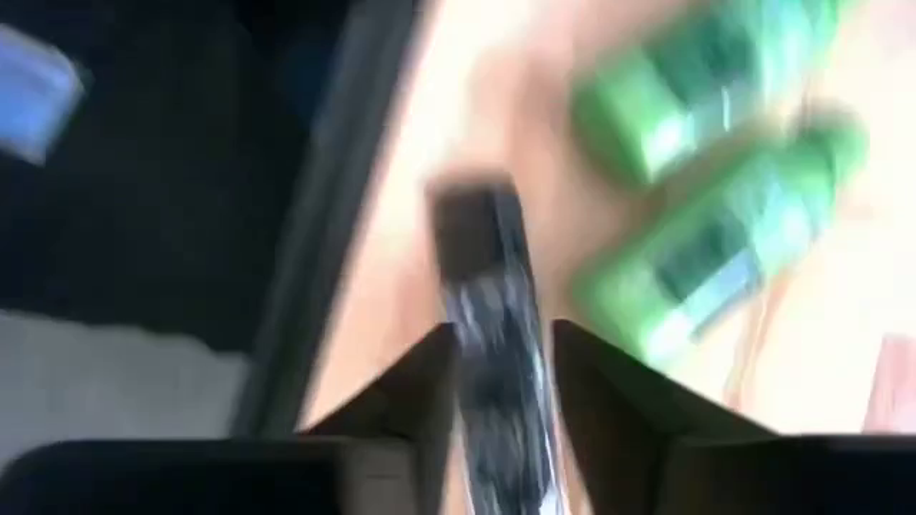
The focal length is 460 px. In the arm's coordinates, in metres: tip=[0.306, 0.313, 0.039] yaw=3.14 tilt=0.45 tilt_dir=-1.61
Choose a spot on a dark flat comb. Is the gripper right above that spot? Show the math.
Dark flat comb: at (480, 272)
Spot straight below the gripper: (507, 332)
Offset right in the image ~ -0.007 m
Offset up in the image ~ 0.016 m
Image right, in the arm's axes = (cos(yaw), sin(yaw)) = (cos(3.14), sin(3.14)) = (-1.000, 0.002)
Image up, in the arm's axes = (-sin(yaw), cos(yaw)) = (-0.002, -1.000)
Move = offset right * image right + offset up * image up = -0.007 * (-1.000, 0.002) + 0.016 * (-0.002, -1.000) = (0.007, -0.016) m
Goal = tip + move = (0.306, 0.313) + (0.007, -0.016) = (0.313, 0.297) m
Distance to move = sqrt(0.007**2 + (-0.016)**2) = 0.017 m
Lined up (within 0.02 m)? 0.017 < 0.02, so yes
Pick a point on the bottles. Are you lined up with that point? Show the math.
Bottles: at (716, 245)
Spot straight below the gripper: (507, 332)
Offset right in the image ~ 0.062 m
Offset up in the image ~ 0.024 m
Image right, in the arm's axes = (cos(yaw), sin(yaw)) = (cos(3.14), sin(3.14)) = (-1.000, 0.002)
Image up, in the arm's axes = (-sin(yaw), cos(yaw)) = (-0.002, -1.000)
Move = offset right * image right + offset up * image up = 0.062 * (-1.000, 0.002) + 0.024 * (-0.002, -1.000) = (-0.062, -0.024) m
Goal = tip + move = (0.306, 0.313) + (-0.062, -0.024) = (0.244, 0.289) m
Distance to move = sqrt((-0.062)**2 + (-0.024)**2) = 0.066 m
Lined up (within 0.02 m)? 0.066 >= 0.02, so no
